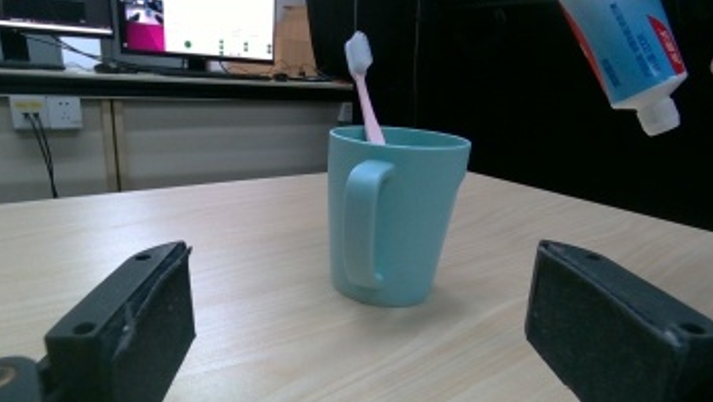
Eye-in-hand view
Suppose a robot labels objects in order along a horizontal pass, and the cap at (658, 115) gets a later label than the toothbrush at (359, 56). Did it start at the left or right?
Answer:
left
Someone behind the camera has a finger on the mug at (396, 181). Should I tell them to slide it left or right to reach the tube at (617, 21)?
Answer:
right
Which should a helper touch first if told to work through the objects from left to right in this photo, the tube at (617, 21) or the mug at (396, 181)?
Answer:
the mug
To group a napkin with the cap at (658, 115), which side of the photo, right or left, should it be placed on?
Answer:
right
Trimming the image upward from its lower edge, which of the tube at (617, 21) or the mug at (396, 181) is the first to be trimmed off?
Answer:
the mug
